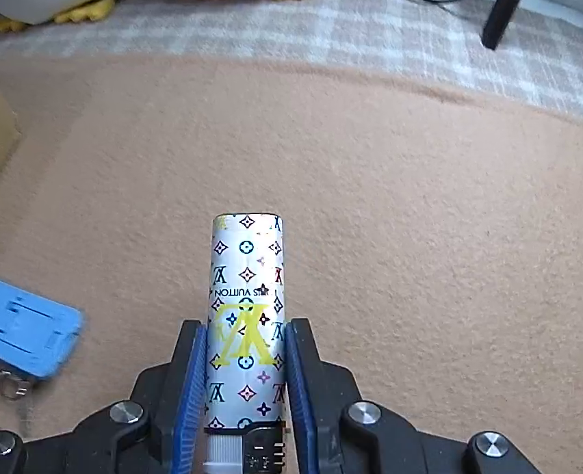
sensor-to-spot at pixel x=170, y=217 distance	19.6 centimetres
the spot at pixel x=425, y=47 camera depth	25.7 centimetres
closest between the spot at pixel x=210, y=150 and the spot at pixel x=555, y=438	the spot at pixel x=555, y=438
the spot at pixel x=30, y=83 camera depth	25.8 centimetres
the spot at pixel x=133, y=108 camera depth	23.4 centimetres
sensor-to-spot at pixel x=113, y=98 distance	24.0 centimetres
